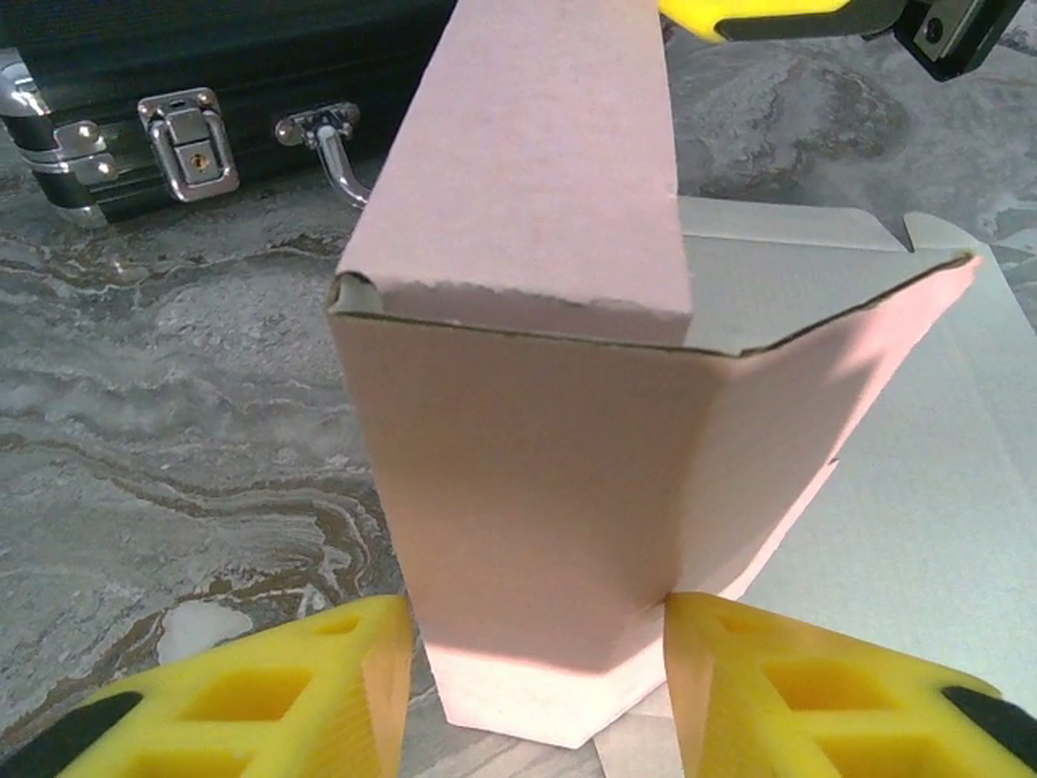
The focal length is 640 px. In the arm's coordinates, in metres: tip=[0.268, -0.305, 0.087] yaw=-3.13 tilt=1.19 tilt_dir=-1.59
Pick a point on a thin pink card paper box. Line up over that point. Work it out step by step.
Thin pink card paper box: at (580, 465)
Going straight down, the gripper lands at: (535, 629)
Offset right in the picture ≈ 0.002 m
Offset up in the picture ≈ 0.002 m
Picture right, in the arm's axes = (cos(yaw), sin(yaw)) = (cos(-3.13), sin(-3.13)) = (-1.000, -0.012)
Picture up, in the arm's axes = (-sin(yaw), cos(yaw)) = (0.012, -1.000)
Move = offset right * picture right + offset up * picture up = 0.002 * (-1.000, -0.012) + 0.002 * (0.012, -1.000) = (-0.002, -0.002) m
Target = tip + move = (0.268, -0.305) + (-0.002, -0.002) = (0.266, -0.307) m
Length of the move = sqrt((-0.002)^2 + (-0.002)^2) = 0.003 m
Lined up before moving (within 0.02 m)? 0.003 < 0.02, so yes
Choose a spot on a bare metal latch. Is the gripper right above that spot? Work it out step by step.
Bare metal latch: at (185, 128)
Going straight down, the gripper lands at: (535, 629)
Offset right in the picture ≈ -0.126 m
Offset up in the picture ≈ 0.185 m
Picture right, in the arm's axes = (cos(yaw), sin(yaw)) = (cos(-3.13), sin(-3.13)) = (-1.000, -0.012)
Picture up, in the arm's axes = (-sin(yaw), cos(yaw)) = (0.012, -1.000)
Move = offset right * picture right + offset up * picture up = -0.126 * (-1.000, -0.012) + 0.185 * (0.012, -1.000) = (0.128, -0.183) m
Target = tip + move = (0.268, -0.305) + (0.128, -0.183) = (0.396, -0.488) m
Length of the move = sqrt(0.128^2 + (-0.183)^2) = 0.223 m
Lined up (within 0.02 m)? 0.223 >= 0.02, so no
